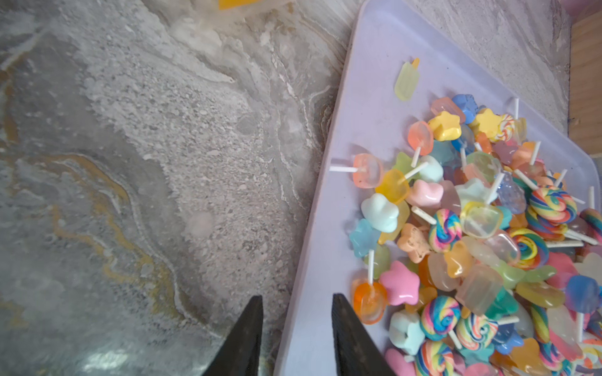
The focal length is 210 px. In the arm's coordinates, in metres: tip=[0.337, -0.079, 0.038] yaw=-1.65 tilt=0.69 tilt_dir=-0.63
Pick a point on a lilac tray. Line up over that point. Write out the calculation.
Lilac tray: at (393, 37)
Where the gripper would land: (281, 286)
Gap right in the image: about 0.089 m
Gap up in the image: about 0.163 m
Image right, in the arm's axes = (cos(yaw), sin(yaw)) = (cos(-1.65), sin(-1.65)) = (-0.079, -0.997)
Image up, in the arm's axes = (-sin(yaw), cos(yaw)) = (0.997, -0.079)
Move = gap right * image right + gap up * image up = 0.089 * (-0.079, -0.997) + 0.163 * (0.997, -0.079) = (0.155, -0.102) m
New position = tip + move = (0.337, -0.079) + (0.155, -0.102) = (0.492, -0.181) m
Length of the move = sqrt(0.155^2 + (-0.102)^2) = 0.186 m
Lined up before moving (within 0.02 m)? 0.186 >= 0.02, so no
